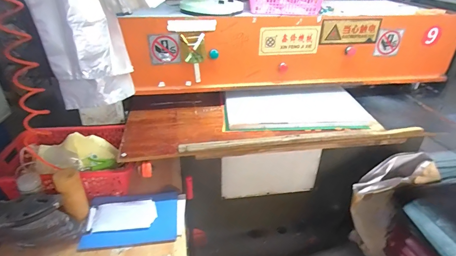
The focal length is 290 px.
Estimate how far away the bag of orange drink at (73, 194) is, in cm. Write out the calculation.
Edge pixels: (63, 169), (79, 221)
Actual span ~ 19.1 cm
Span in pixels = sqrt((79 - 63)**2 + (221 - 169)**2) = 54 px
Distance from the camera = focal length * actual span / span in pixels = 290 * 19.1 / 54 = 102.6 cm
